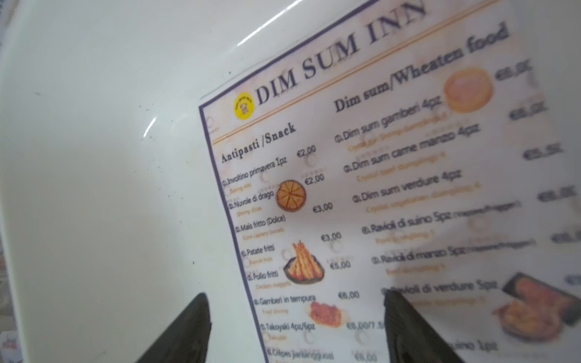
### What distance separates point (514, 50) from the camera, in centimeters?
7.0

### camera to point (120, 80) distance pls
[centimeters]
12.6

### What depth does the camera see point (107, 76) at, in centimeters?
12.2

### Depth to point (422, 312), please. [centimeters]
9.8

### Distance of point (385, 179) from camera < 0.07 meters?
no

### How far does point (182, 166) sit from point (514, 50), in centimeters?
16.0

